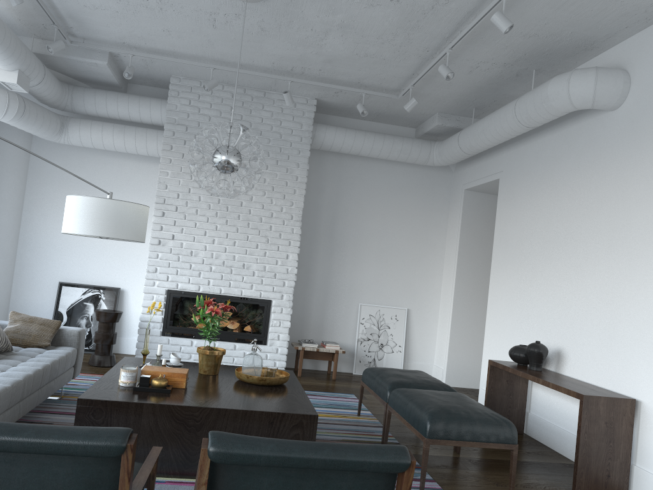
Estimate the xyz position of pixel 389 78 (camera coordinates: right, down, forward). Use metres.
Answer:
(0.63, -1.67, 5.67)

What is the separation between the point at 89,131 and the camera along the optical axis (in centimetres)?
626

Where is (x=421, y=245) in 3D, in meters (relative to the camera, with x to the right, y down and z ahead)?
(1.24, 0.01, 7.37)

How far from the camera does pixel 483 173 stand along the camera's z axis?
653 centimetres

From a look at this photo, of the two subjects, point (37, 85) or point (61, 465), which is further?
point (37, 85)

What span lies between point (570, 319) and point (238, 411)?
2.86 metres

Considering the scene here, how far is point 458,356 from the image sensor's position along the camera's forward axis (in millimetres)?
6978

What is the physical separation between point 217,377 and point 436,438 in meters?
1.56

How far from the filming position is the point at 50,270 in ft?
21.6

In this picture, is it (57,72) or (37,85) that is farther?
(57,72)

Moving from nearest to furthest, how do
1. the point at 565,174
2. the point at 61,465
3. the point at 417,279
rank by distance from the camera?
the point at 61,465, the point at 565,174, the point at 417,279

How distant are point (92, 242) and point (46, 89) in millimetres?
1810

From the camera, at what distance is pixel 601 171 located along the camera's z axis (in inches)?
173

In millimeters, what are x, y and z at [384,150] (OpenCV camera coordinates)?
(698, -1138, 6844)

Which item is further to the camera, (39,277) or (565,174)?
(39,277)

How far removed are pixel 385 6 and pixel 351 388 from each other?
3854mm

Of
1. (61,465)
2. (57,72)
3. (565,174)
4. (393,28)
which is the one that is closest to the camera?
(61,465)

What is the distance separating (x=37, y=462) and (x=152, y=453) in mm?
759

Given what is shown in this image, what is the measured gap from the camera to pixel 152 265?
20.4 ft

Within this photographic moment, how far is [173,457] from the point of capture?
308cm

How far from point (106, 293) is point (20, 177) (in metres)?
1.63

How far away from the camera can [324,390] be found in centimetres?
591

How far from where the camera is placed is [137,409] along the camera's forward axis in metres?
3.05
